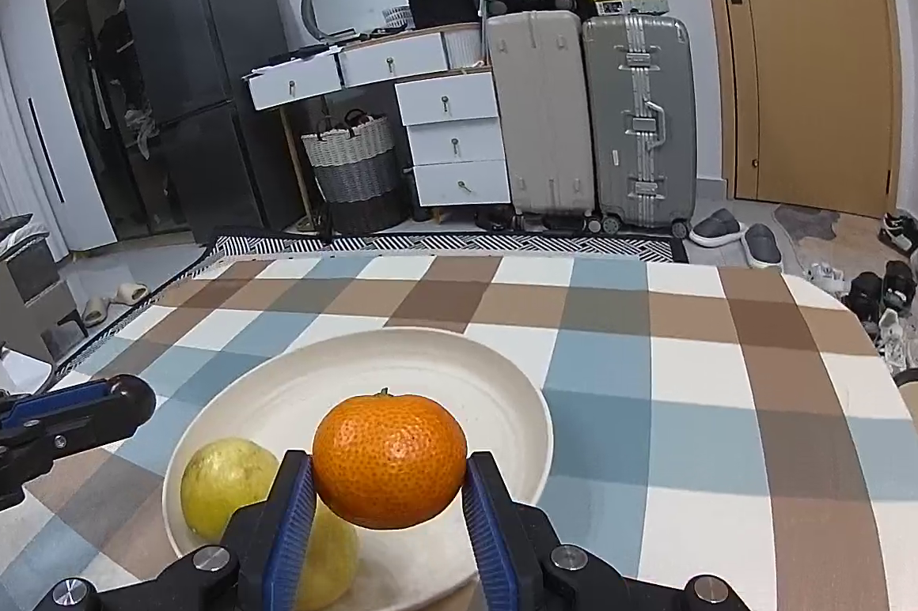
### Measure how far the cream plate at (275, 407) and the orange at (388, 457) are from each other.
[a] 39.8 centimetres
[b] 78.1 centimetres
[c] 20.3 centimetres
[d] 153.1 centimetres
c

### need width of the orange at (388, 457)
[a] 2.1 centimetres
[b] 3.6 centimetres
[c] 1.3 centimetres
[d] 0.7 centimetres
b

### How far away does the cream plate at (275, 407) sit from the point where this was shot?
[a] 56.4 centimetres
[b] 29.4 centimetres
b

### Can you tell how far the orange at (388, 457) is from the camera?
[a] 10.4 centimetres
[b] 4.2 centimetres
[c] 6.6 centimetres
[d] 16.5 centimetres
a

